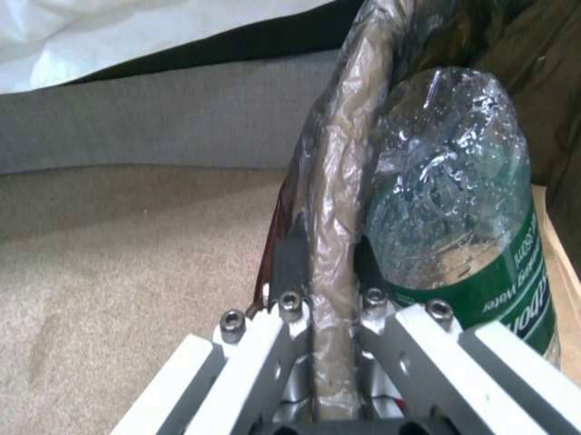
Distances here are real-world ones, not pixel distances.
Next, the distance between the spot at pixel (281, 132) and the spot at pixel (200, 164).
~6.3in.
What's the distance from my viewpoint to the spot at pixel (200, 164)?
~21.3in.
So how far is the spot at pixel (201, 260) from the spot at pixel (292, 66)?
~10.3in.
